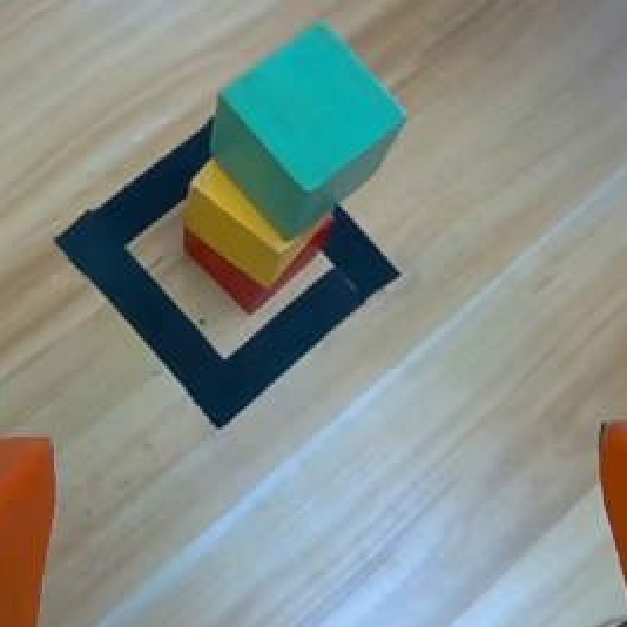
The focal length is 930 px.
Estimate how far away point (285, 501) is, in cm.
36.7
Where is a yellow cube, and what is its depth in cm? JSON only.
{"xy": [224, 219], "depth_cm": 30.9}
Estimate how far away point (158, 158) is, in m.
0.388
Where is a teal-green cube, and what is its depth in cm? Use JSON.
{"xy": [308, 123], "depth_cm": 26.8}
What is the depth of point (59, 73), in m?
0.390
